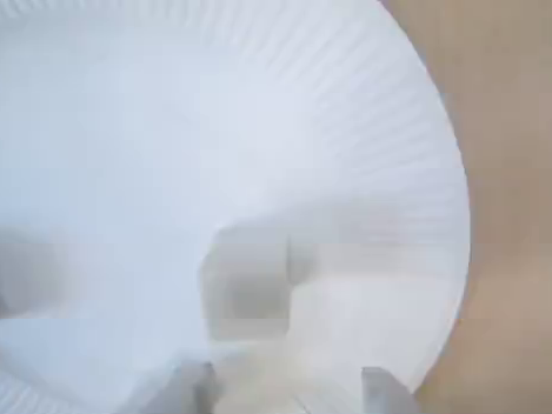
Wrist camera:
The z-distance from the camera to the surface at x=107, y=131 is 146 mm.
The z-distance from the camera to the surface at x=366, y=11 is 124 mm.
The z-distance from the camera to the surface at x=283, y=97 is 138 mm.
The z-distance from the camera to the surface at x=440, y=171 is 137 mm.
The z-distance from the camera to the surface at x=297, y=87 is 136 mm.
